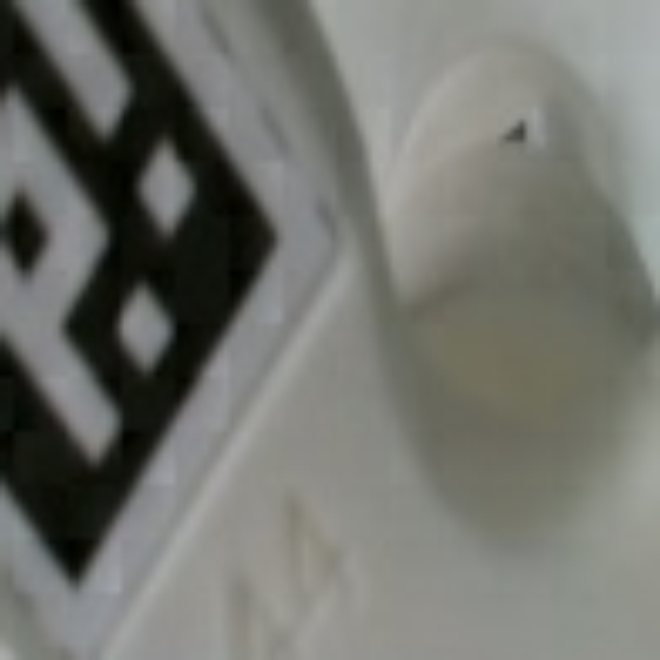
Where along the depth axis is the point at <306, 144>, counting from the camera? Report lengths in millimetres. Approximately 69 millimetres.
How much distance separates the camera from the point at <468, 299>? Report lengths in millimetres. It's about 98 millimetres away.
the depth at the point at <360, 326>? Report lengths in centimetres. About 7.2 centimetres from the camera.
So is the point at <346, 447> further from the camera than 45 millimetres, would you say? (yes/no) yes
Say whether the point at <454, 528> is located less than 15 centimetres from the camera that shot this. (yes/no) yes
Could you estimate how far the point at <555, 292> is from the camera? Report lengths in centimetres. Close to 9.7 centimetres.
